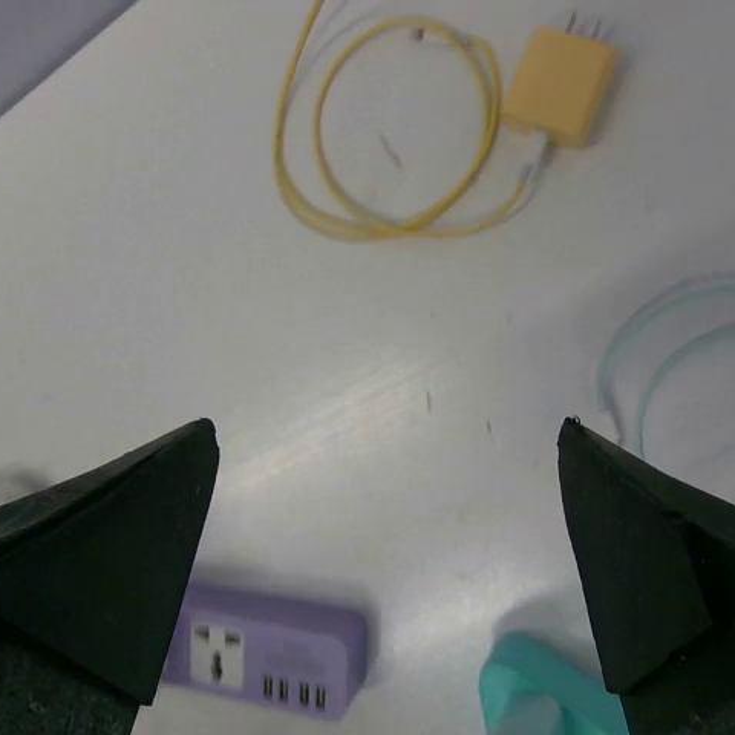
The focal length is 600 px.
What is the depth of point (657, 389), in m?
0.297
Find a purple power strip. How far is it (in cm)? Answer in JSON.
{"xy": [276, 651], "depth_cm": 32.5}
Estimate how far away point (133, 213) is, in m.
0.370
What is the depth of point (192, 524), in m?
0.134
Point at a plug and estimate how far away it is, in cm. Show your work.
Pixel: (562, 80)
Edges: (521, 61), (605, 93)
Span in pixels = sqrt((605 - 521)**2 + (93 - 61)**2) = 90 px
Physical span ~ 4.2 cm
Distance = focal length * physical span / span in pixels = 600 * 4.2 / 90 = 28.0 cm
